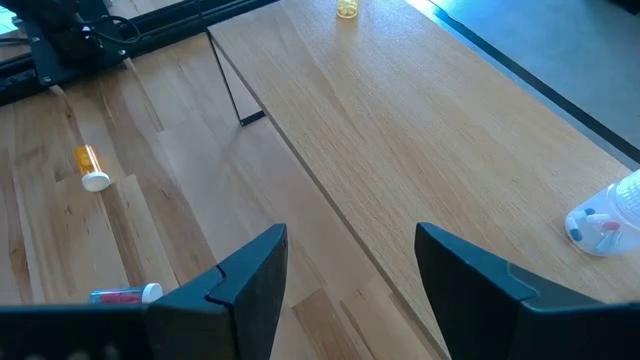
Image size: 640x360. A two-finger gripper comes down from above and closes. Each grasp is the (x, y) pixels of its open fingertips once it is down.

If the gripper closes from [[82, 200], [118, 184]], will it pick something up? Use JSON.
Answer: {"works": false, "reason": "slips"}

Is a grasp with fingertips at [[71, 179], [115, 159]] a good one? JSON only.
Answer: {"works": true}

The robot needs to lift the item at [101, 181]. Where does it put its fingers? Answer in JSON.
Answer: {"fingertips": [[76, 176], [110, 161]]}

